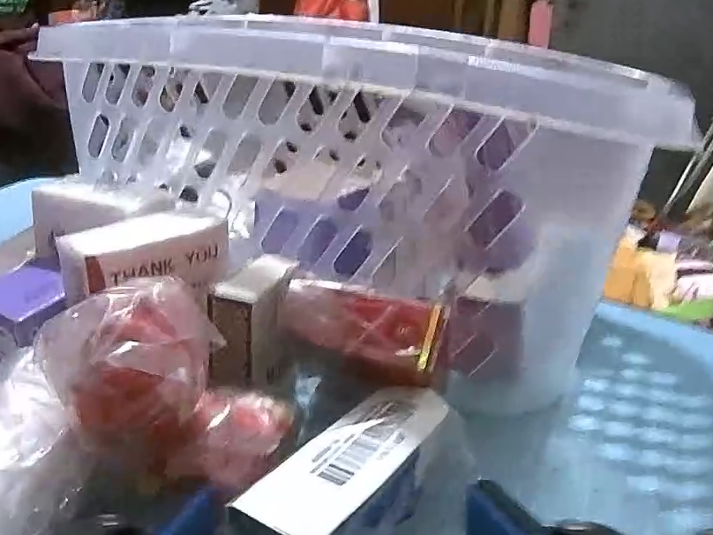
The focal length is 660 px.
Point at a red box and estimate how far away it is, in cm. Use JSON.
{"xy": [368, 323], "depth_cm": 19.2}
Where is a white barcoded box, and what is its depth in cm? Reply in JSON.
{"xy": [341, 478], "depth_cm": 15.7}
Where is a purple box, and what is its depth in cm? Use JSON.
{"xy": [11, 310], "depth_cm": 19.1}
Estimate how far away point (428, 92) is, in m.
0.184
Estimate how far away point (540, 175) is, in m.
0.195
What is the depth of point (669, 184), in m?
2.357
